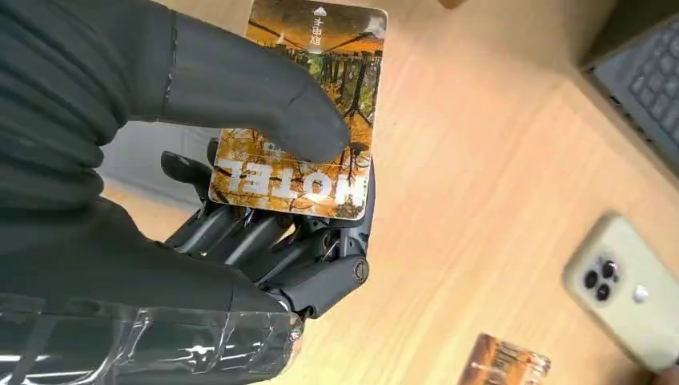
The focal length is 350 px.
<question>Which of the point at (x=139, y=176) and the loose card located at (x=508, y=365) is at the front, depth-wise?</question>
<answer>The point at (x=139, y=176)</answer>
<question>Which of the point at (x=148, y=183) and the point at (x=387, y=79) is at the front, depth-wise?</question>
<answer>The point at (x=148, y=183)</answer>
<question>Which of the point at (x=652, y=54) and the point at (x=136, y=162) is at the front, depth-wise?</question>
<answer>The point at (x=136, y=162)</answer>
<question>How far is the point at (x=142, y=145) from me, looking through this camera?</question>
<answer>209mm</answer>
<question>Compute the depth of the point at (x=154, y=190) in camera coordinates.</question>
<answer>214mm</answer>
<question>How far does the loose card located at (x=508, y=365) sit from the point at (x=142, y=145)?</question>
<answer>334mm</answer>
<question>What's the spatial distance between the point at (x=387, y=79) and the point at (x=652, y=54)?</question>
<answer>250mm</answer>
